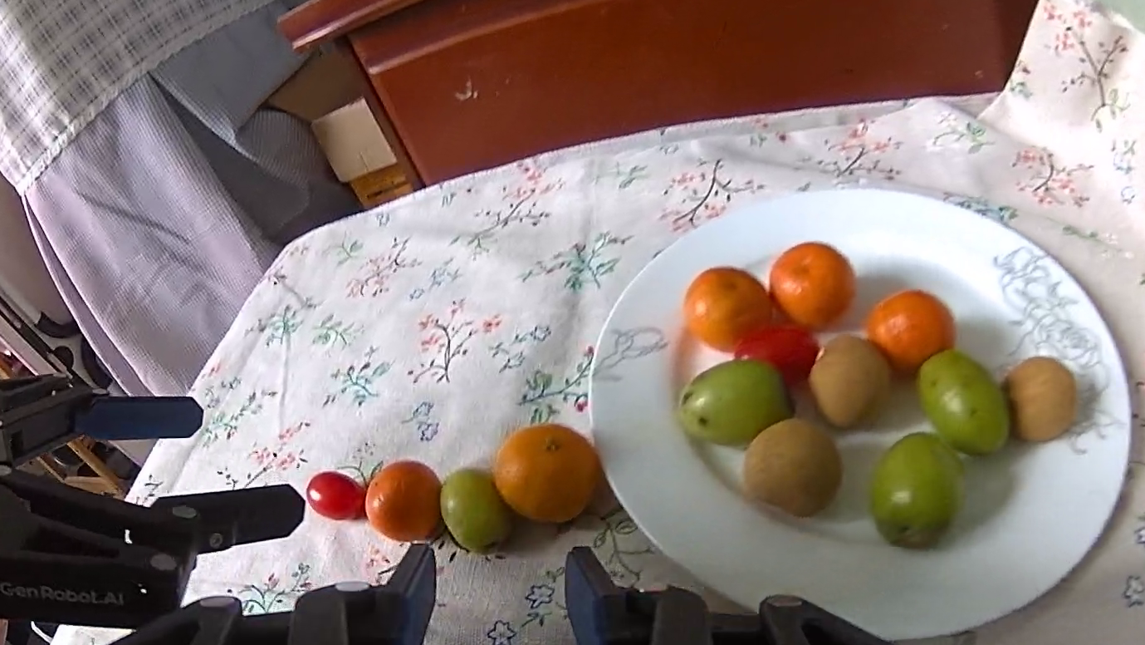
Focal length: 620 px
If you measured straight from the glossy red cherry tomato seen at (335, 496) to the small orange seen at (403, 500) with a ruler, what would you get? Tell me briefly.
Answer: Best guess: 0.042 m.
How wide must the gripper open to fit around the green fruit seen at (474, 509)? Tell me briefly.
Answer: Something like 0.021 m.
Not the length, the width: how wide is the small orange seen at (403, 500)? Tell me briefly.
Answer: About 0.027 m.
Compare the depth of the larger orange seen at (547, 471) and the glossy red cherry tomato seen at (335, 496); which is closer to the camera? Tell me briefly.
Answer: Pretty sure it's the larger orange.
